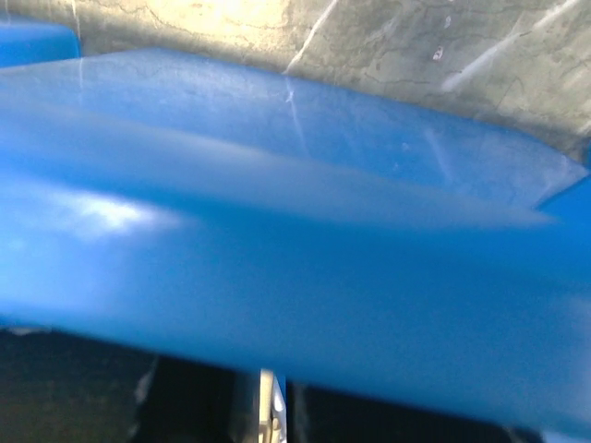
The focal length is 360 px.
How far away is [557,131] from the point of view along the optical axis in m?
0.118

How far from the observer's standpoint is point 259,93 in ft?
0.302

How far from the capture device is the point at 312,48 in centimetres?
11.4

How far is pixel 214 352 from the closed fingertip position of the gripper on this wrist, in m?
0.108

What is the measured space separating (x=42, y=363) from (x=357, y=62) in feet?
0.370

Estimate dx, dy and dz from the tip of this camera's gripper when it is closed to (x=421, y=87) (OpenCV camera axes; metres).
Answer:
(0.047, -0.062, -0.033)

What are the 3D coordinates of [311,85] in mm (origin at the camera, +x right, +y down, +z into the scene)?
(5, -43, 113)

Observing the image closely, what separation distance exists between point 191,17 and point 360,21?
53mm

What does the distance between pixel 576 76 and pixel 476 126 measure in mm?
34

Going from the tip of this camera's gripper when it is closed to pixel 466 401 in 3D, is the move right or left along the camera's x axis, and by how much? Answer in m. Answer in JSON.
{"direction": "right", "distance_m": 0.021}

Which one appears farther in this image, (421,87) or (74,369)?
(421,87)

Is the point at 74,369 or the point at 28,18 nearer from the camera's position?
the point at 74,369

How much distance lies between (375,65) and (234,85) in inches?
1.90

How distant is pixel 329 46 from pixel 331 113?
1.50 inches

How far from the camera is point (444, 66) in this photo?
0.113 metres

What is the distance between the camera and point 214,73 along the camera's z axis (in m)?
0.102

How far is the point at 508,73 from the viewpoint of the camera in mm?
111

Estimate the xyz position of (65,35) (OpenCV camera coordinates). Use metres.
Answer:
(-0.072, -0.059, 0.113)

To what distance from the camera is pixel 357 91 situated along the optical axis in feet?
0.389

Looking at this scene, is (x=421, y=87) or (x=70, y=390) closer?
(x=70, y=390)

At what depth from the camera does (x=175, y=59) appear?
0.107 metres

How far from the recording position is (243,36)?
0.376 feet

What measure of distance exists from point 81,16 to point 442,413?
5.74 inches

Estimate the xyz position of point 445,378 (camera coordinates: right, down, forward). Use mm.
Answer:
(13, 14, 32)
